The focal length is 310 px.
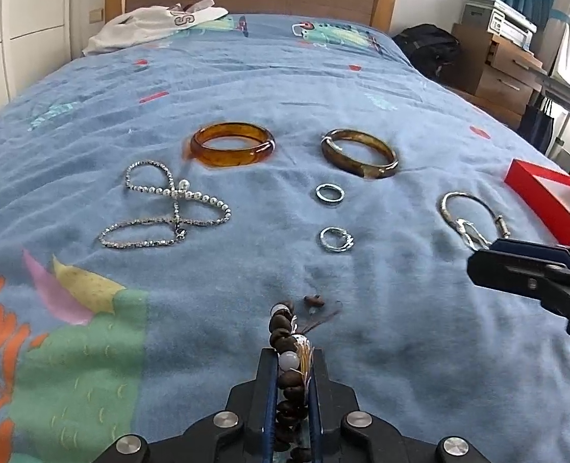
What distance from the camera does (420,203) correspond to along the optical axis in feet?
0.787

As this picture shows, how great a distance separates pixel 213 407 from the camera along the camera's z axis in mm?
114

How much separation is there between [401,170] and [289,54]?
2.127 feet

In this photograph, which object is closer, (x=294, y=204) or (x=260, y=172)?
(x=294, y=204)

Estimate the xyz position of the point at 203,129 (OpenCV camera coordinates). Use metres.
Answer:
(-0.077, -0.098, 0.281)

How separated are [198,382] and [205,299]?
0.045 m

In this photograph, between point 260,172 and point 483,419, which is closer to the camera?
point 483,419

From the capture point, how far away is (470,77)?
143.3 cm

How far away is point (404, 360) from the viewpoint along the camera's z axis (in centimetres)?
14.1

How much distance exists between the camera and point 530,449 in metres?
0.096

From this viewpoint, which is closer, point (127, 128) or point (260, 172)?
point (260, 172)

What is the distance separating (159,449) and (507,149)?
2.018 feet

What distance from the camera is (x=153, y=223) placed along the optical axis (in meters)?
0.191

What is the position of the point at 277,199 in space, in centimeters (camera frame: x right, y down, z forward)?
(-0.5, -2.2, 22.0)

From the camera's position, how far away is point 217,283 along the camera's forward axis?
0.163 metres

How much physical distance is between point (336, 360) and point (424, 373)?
0.047 meters

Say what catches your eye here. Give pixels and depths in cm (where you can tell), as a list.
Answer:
- bedspread (387,338): 15.0 cm
- bead bracelet (288,379)

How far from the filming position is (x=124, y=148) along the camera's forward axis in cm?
26.4
